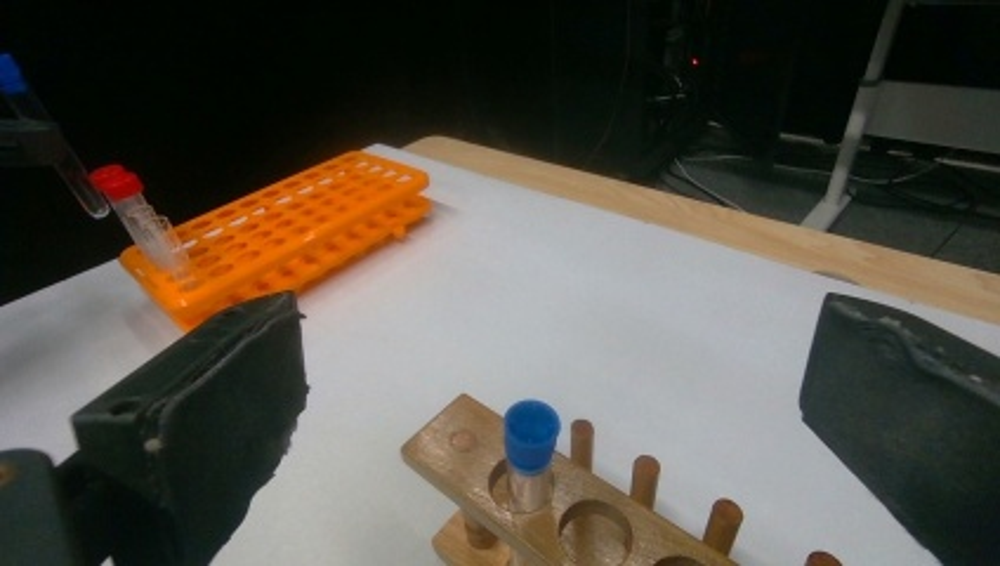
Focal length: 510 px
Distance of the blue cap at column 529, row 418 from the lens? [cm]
roughly 14.9 centimetres
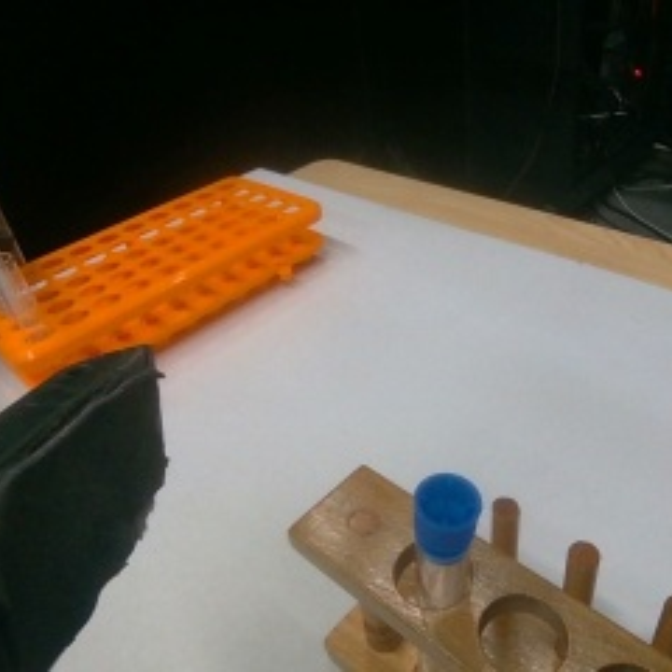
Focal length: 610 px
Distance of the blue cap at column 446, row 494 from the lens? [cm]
roughly 14.8 centimetres
